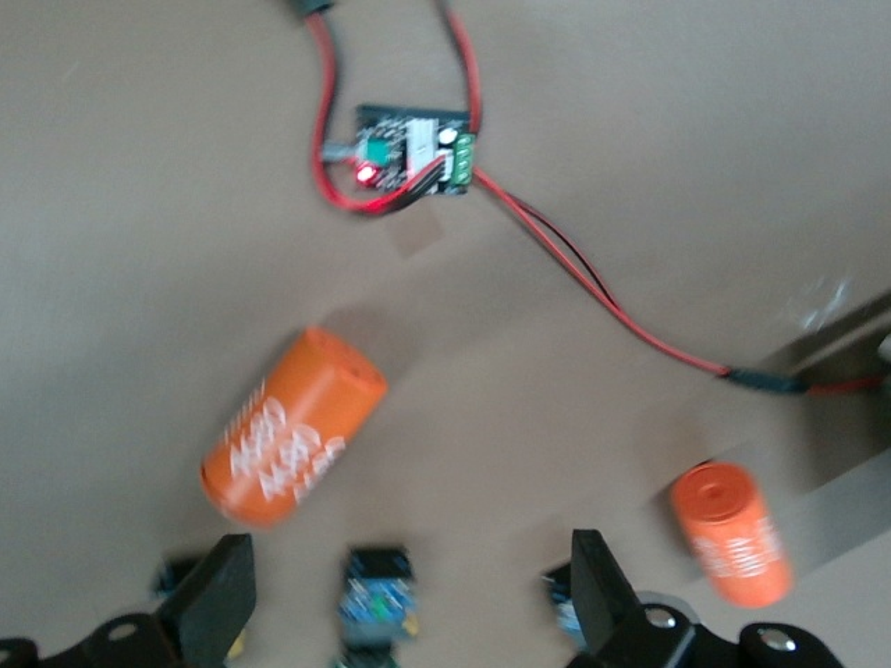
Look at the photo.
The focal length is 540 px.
> What would you say the width of the orange cylinder @ (293, 427) is?
a) 4 cm
b) 9 cm
c) 19 cm
d) 39 cm
a
> Let me know the depth of the orange cylinder @ (293, 427).
a) 22 cm
b) 36 cm
a
> real length of the orange cylinder @ (293, 427)?
a) 9 cm
b) 6 cm
c) 4 cm
d) 3 cm
a
